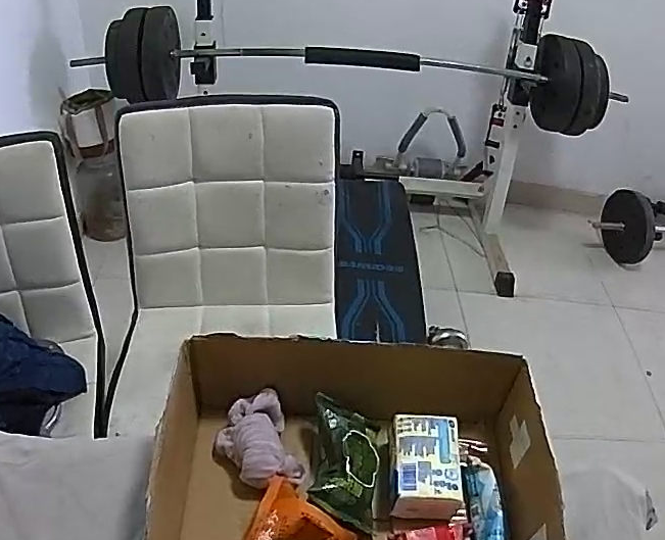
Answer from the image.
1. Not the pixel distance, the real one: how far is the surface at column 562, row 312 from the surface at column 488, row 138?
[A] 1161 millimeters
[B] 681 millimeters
[B] 681 millimeters
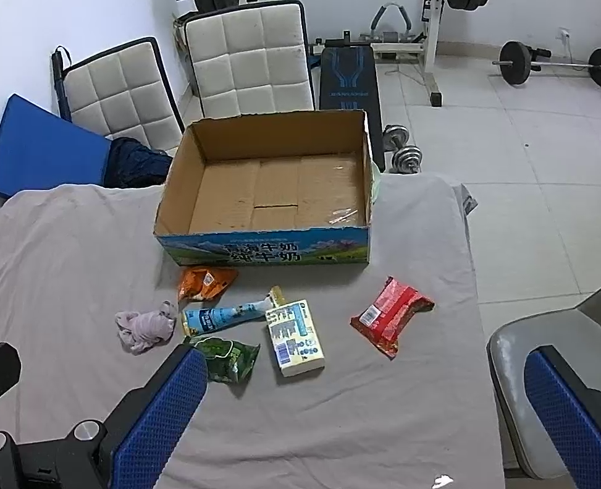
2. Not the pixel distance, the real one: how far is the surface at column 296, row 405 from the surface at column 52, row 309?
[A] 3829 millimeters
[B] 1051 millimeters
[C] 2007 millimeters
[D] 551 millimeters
[D] 551 millimeters
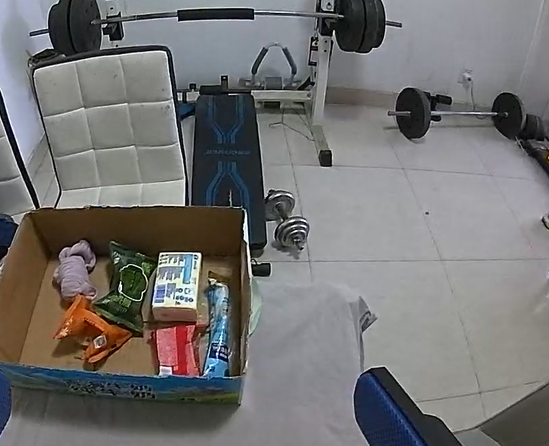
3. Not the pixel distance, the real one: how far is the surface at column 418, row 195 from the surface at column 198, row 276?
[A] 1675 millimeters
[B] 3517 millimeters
[A] 1675 millimeters
